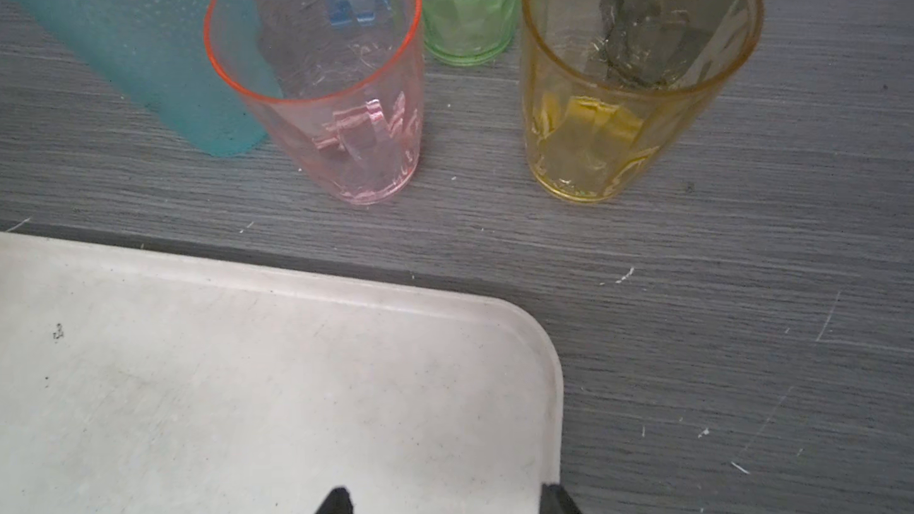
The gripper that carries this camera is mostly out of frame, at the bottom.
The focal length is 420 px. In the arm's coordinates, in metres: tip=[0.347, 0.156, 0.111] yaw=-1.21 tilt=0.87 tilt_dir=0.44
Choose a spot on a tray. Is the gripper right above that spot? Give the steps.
Tray: pixel (110, 461)
Where the gripper would land: (482, 480)
Offset right in the image: about -0.173 m
Offset up in the image: about 0.006 m
Image right, in the arm's axes = (cos(yaw), sin(yaw)) = (cos(-1.21), sin(-1.21)) = (0.353, -0.936)
Image up, in the arm's axes = (-sin(yaw), cos(yaw)) = (0.936, 0.353)
Move = offset right * image right + offset up * image up = -0.173 * (0.353, -0.936) + 0.006 * (0.936, 0.353) = (-0.055, 0.164) m
New position = tip + move = (0.347, 0.156) + (-0.055, 0.164) = (0.292, 0.320) m
Distance to move = sqrt((-0.055)^2 + 0.164^2) = 0.173 m
Lined up (within 0.02 m)? 0.173 >= 0.02, so no
